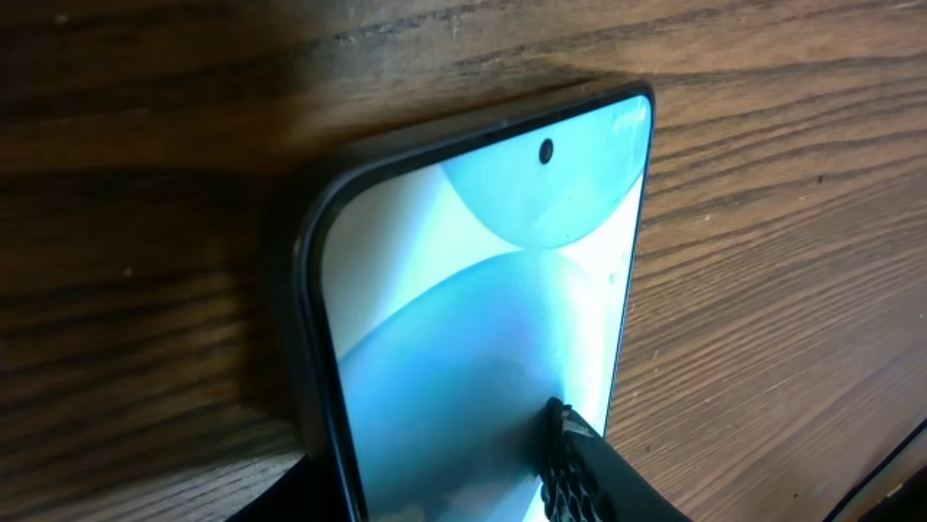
(1) How far would the fingers have to move in a straight line to touch the phone? A rough figure will do.
Solution: 5 cm
